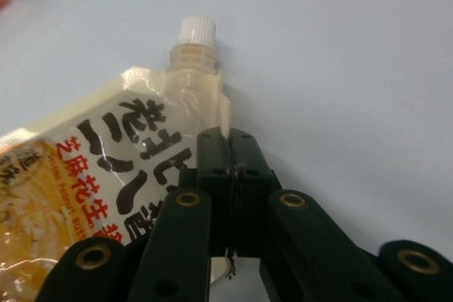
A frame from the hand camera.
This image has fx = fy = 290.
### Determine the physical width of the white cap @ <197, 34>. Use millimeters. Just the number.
16

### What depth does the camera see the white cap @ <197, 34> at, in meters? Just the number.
0.131

